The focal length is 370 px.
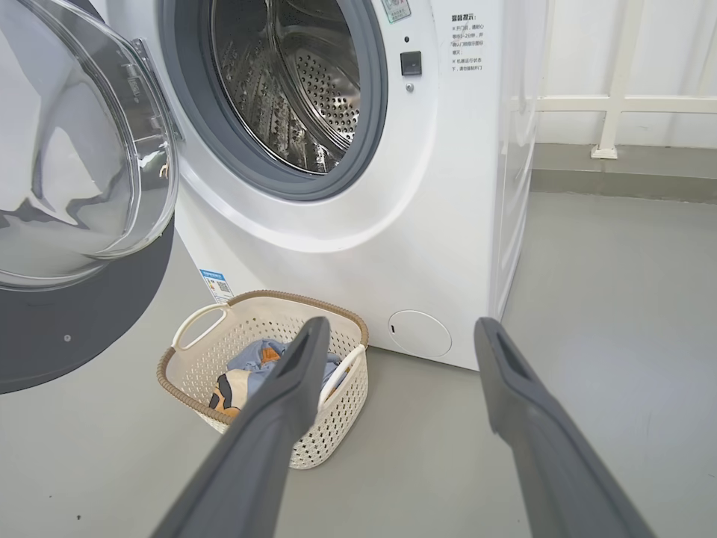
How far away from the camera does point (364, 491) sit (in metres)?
0.481

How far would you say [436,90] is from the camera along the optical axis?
1.224 ft

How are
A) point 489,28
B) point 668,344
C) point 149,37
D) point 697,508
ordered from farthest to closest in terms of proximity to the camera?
point 668,344 > point 149,37 > point 697,508 > point 489,28

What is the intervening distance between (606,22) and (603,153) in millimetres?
346

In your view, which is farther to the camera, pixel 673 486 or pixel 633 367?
pixel 633 367

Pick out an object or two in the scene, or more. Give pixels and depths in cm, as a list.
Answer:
- clothes (256, 354): 66.3 cm
- white rail (659, 104): 89.9 cm
- basket (337, 418): 48.1 cm

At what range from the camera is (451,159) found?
1.292 feet

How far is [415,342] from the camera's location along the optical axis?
0.602 metres

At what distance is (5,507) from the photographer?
0.554m

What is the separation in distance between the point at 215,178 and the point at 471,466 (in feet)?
1.853

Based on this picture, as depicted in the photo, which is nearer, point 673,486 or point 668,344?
point 673,486

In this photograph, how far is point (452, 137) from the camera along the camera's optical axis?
1.247 feet

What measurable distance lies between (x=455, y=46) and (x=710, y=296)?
699 mm

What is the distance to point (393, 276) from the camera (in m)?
0.536

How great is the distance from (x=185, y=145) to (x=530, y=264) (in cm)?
71.0

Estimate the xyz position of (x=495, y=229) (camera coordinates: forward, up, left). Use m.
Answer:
(0.427, 0.046, -0.161)

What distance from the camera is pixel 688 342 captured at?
565 millimetres

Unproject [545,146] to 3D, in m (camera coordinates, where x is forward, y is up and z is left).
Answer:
(1.177, 0.405, -0.615)
